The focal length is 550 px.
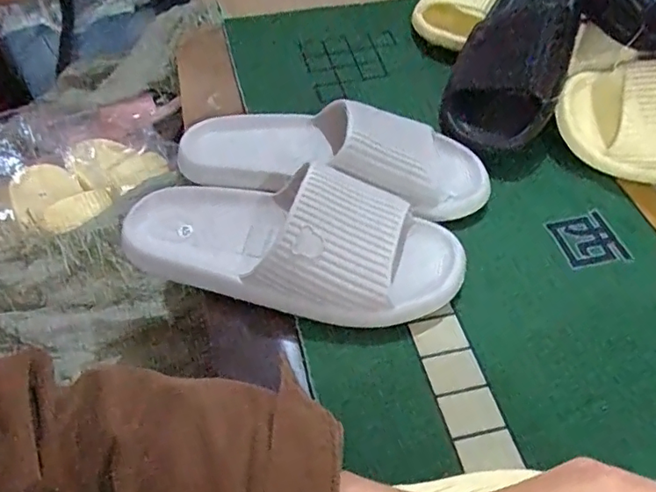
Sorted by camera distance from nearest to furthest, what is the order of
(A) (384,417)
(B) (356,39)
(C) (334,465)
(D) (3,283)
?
(C) (334,465), (A) (384,417), (D) (3,283), (B) (356,39)

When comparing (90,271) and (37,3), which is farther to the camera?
(37,3)

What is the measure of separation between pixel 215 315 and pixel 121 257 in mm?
127

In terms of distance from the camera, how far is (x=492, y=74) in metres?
0.565

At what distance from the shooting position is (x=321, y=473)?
270mm

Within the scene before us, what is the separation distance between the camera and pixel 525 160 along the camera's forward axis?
0.539 metres

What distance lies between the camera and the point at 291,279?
417mm

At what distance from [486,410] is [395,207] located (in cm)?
16.3

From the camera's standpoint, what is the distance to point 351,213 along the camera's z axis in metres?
0.427

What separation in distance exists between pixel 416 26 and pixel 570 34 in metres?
0.179

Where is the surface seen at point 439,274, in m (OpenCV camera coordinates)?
(0.087, 0.022, 0.437)

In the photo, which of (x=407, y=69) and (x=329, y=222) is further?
(x=407, y=69)

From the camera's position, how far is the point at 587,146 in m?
0.536

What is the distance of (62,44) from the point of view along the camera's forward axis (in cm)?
101.1

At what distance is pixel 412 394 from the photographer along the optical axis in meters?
0.395

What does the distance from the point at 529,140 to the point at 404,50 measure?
0.224 meters

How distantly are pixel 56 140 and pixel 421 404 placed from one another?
0.658 m

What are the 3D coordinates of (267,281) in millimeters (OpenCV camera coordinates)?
(-47, 27, 422)

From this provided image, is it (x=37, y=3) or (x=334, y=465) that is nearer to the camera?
(x=334, y=465)

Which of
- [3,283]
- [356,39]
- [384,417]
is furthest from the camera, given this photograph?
[356,39]

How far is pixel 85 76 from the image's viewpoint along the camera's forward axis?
35.50 inches

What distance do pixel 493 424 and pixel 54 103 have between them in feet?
2.504

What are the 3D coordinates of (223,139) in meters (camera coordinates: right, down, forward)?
(-0.105, -0.107, 0.550)
